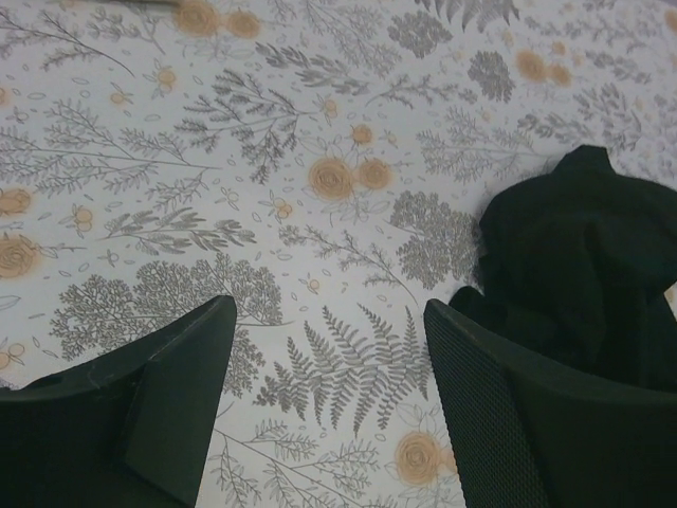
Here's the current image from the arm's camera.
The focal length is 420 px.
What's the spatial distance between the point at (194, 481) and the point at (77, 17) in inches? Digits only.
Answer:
14.3
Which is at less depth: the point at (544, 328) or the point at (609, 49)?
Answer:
point at (544, 328)
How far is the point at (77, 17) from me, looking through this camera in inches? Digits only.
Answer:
12.7
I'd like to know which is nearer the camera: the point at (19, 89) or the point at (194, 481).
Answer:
point at (194, 481)
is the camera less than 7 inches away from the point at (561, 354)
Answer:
No.
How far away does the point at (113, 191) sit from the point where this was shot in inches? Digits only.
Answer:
11.9
